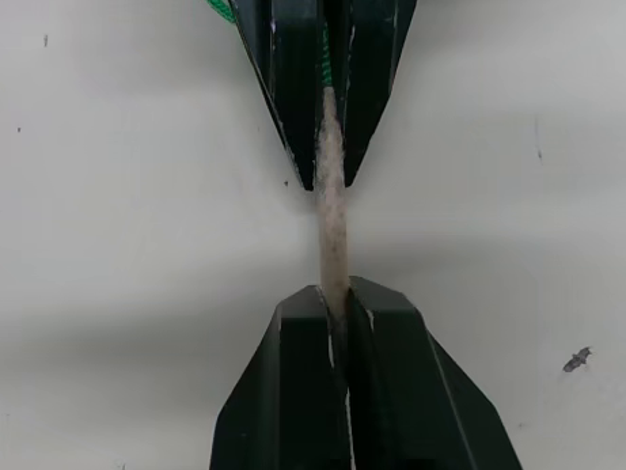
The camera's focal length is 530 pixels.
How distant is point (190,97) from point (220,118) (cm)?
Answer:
0.8
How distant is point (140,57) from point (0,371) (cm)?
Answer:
7.0
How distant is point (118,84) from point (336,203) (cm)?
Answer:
5.5
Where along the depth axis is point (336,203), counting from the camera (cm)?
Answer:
9.4
